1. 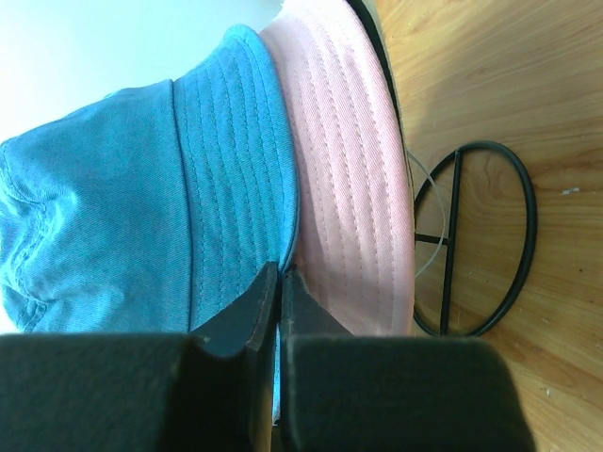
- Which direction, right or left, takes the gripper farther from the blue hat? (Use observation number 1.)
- right
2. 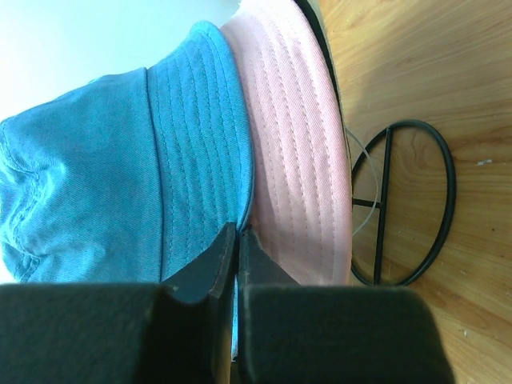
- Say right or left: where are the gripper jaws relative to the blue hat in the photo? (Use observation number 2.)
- right
